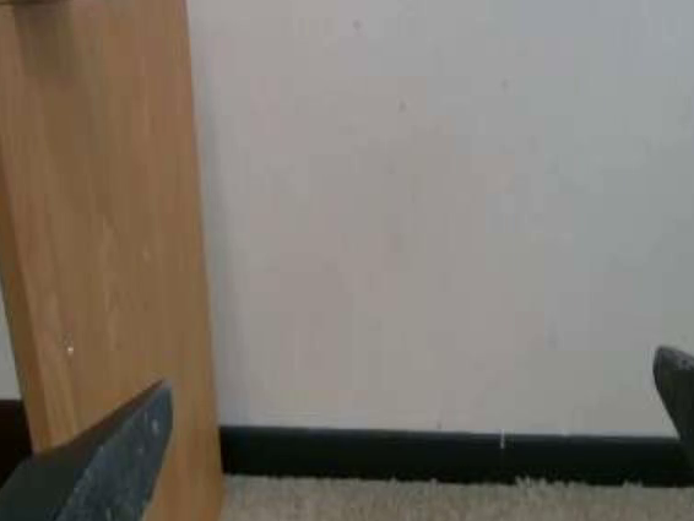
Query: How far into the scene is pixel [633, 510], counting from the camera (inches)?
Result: 29 in, roughly.
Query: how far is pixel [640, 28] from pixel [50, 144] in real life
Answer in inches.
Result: The distance is about 22 in.
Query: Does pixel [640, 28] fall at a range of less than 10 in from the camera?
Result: no
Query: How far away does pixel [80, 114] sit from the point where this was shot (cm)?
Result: Roughly 38 cm.
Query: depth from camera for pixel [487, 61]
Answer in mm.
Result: 642 mm from the camera.
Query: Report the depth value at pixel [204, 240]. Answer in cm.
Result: Approximately 64 cm.
